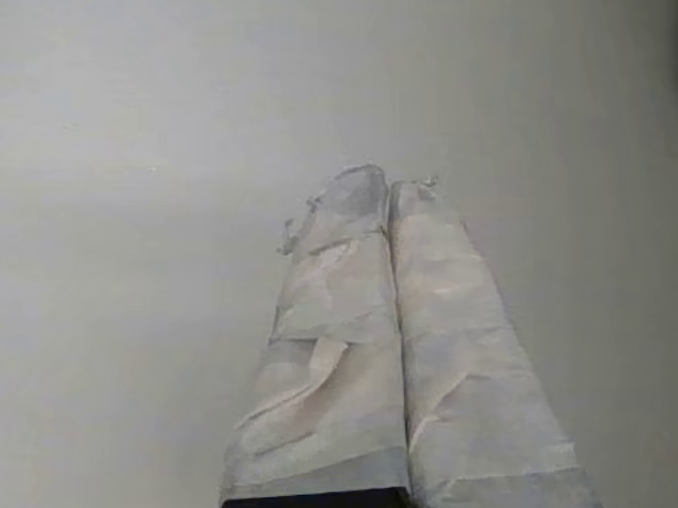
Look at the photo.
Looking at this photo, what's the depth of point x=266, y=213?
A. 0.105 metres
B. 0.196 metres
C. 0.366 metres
C
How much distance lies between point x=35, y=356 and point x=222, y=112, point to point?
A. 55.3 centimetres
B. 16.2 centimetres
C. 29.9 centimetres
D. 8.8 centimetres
B
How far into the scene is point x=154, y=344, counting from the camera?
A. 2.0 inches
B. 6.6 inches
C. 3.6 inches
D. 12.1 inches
D
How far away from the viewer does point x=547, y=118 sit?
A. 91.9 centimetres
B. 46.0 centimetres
B
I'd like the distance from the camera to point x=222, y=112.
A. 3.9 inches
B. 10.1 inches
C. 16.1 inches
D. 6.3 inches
C
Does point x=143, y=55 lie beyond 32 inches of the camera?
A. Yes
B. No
B
